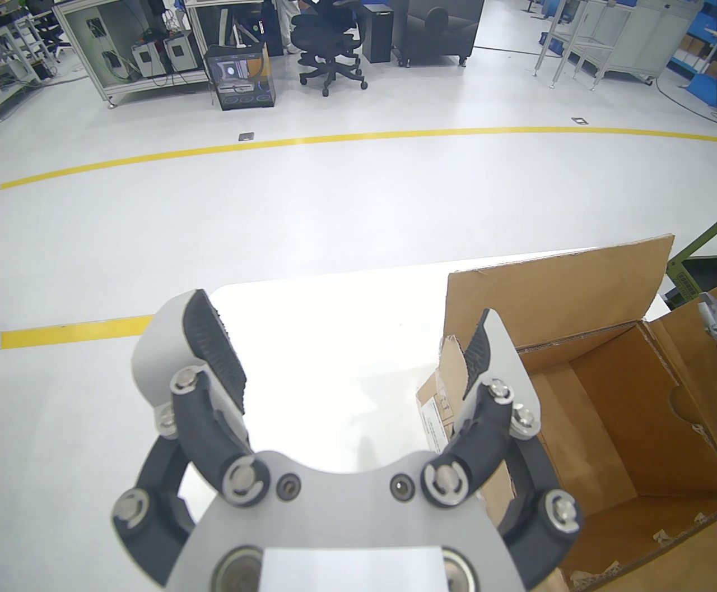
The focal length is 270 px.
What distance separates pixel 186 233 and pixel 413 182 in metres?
1.433

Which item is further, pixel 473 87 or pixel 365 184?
pixel 473 87

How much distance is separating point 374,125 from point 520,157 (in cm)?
114.2

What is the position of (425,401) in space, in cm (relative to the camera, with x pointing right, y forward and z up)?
(11.8, 40.5, -15.6)

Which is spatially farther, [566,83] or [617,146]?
[566,83]

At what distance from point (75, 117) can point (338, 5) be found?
9.005ft

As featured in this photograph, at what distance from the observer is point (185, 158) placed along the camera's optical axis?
75.05 inches

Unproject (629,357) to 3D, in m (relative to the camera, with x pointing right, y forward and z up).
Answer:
(0.414, 0.363, -0.086)

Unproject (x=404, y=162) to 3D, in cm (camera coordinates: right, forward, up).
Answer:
(39.7, 185.9, 96.1)

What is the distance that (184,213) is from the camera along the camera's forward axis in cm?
159.4

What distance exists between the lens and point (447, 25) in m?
2.517

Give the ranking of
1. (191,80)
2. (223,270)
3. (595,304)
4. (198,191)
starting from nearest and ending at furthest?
(595,304) < (223,270) < (198,191) < (191,80)

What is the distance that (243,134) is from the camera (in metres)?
2.074

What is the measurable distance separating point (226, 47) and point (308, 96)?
0.752 meters

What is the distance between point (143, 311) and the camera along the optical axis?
1.236 m

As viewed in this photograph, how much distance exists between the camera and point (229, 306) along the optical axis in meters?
0.549

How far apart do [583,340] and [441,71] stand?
11.763 feet

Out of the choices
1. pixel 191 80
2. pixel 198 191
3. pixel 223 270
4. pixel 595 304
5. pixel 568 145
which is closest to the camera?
pixel 595 304

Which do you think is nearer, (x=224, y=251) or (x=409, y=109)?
(x=224, y=251)

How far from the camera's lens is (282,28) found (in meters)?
2.921

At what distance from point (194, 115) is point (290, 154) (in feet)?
3.795

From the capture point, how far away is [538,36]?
3624mm

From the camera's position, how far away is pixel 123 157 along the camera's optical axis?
6.346 feet
